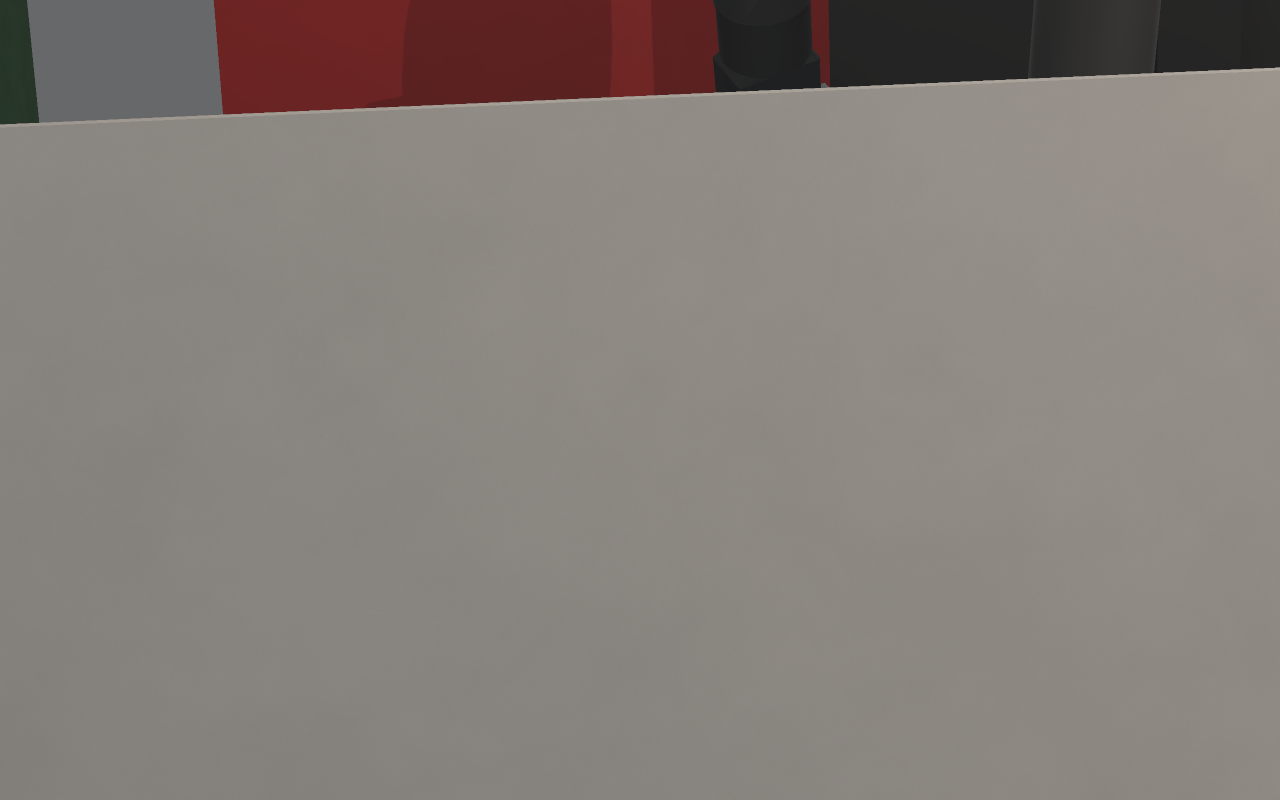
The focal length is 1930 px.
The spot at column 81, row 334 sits 0.59 m from the camera.
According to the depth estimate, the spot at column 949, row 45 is 1.40 m from the camera.
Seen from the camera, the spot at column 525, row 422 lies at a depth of 0.61 m.
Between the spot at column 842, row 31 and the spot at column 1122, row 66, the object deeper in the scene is the spot at column 842, row 31.
